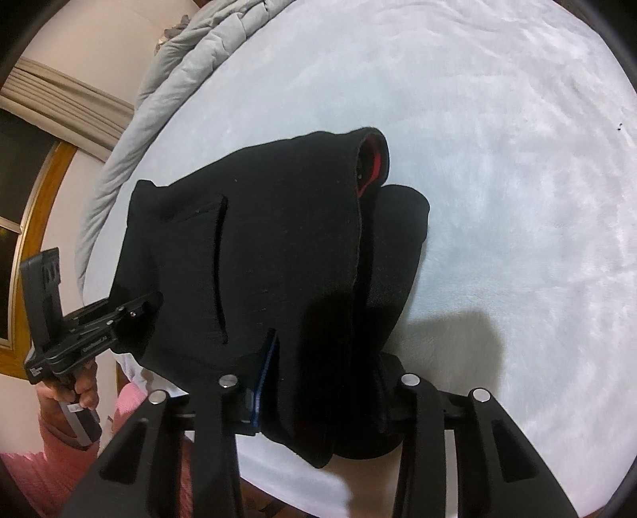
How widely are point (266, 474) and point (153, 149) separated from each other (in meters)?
0.80

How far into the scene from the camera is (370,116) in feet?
0.58

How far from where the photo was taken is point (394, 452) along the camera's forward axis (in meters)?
0.11

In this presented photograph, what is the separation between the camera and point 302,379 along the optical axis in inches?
3.58

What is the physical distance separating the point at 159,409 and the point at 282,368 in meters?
0.05

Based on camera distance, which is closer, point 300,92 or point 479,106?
point 479,106

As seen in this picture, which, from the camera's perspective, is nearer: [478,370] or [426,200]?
[478,370]

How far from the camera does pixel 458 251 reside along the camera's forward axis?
122 mm

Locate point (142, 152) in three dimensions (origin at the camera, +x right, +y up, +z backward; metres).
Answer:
(-0.578, 0.396, -0.582)

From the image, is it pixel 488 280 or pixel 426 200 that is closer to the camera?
pixel 488 280

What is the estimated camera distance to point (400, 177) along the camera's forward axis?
0.15 metres

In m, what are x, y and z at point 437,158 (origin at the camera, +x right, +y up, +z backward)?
(0.083, 0.078, -0.140)

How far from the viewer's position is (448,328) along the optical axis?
115 millimetres

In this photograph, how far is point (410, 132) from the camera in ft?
0.51

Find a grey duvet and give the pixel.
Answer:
(186, 80)

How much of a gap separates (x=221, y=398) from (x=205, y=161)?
14.00 inches

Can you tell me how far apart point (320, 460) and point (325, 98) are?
304 millimetres

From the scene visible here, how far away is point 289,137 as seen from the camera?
0.23m
